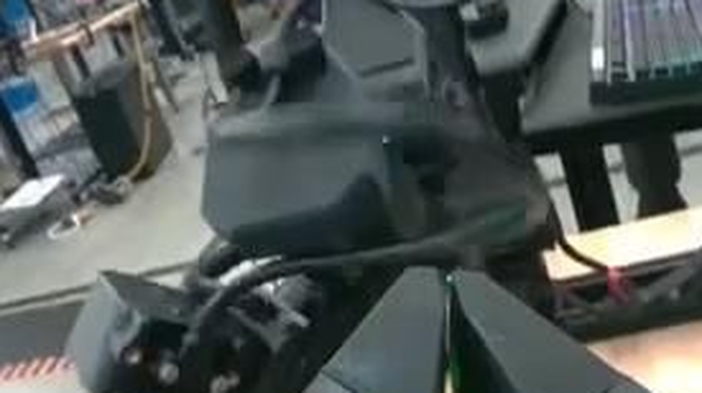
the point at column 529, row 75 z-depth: 103.7 cm
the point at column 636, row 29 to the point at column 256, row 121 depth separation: 77.4 cm
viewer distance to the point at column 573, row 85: 100.5 cm
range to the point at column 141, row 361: 27.7 cm
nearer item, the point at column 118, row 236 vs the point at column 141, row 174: the point at column 118, row 236
